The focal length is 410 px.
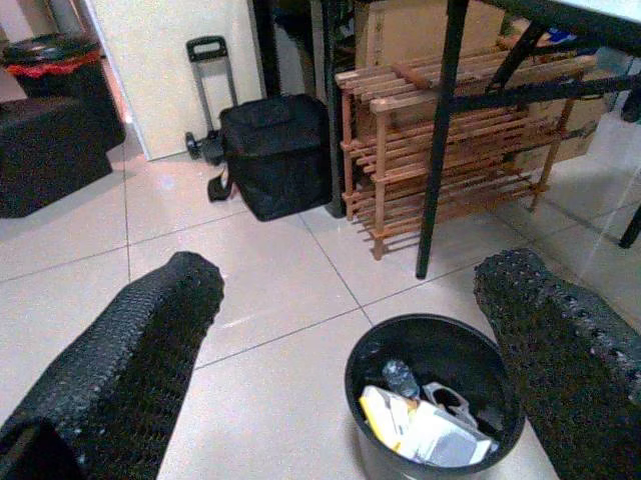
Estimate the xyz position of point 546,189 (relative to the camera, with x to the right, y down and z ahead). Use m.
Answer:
(0.658, -0.138, 1.185)

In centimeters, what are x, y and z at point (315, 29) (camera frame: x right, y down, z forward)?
(-1.6, -51.4, 99.7)

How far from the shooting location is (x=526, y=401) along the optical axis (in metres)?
0.086

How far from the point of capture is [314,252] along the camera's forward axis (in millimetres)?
1153

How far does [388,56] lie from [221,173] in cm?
71.0

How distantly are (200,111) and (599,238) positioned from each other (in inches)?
56.16

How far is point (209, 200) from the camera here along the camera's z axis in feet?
4.543

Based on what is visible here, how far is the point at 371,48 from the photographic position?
102.4cm

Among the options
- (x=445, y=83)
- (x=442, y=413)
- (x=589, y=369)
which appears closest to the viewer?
(x=589, y=369)

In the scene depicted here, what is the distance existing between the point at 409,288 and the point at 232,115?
813 mm

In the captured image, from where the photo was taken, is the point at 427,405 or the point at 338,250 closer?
the point at 427,405

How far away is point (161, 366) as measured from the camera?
2.80 inches

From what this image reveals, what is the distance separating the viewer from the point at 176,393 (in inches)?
3.09

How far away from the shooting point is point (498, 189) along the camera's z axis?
121.9 cm

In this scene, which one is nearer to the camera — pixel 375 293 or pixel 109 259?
pixel 375 293

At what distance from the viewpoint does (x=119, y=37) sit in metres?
1.379

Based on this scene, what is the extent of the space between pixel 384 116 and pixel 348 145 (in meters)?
0.235
